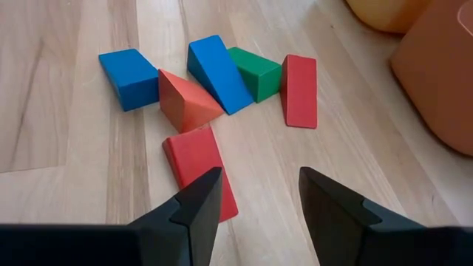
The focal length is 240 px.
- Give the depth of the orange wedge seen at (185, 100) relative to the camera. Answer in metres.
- roughly 0.144 m
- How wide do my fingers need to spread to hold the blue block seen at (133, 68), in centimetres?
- roughly 3.2 cm
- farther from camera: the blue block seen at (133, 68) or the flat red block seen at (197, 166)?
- the blue block
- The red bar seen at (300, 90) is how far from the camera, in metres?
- roughly 0.207 m
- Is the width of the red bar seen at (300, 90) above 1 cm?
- yes
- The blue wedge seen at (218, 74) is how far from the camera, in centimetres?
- roughly 19.3 cm
